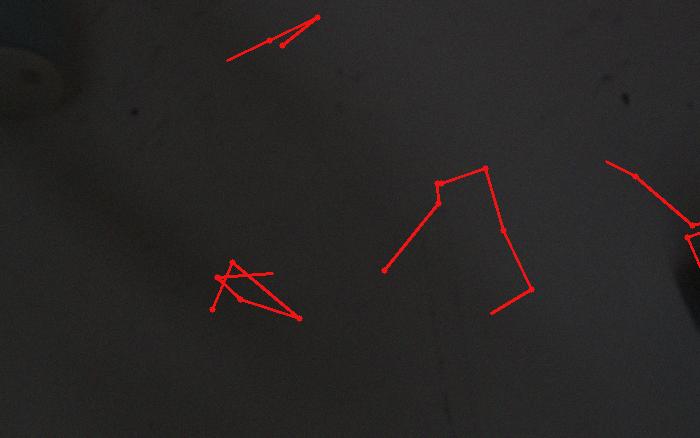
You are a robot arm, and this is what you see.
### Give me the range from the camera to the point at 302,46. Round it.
~10 in

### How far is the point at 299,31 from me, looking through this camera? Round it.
~10 in

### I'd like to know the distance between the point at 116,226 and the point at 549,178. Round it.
~7 in

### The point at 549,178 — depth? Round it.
~11 in

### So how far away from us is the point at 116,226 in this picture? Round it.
~8 in

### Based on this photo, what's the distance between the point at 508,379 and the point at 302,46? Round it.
~6 in

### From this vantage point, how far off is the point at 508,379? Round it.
~9 in

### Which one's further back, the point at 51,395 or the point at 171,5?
the point at 171,5

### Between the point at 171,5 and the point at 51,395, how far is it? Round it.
~5 in

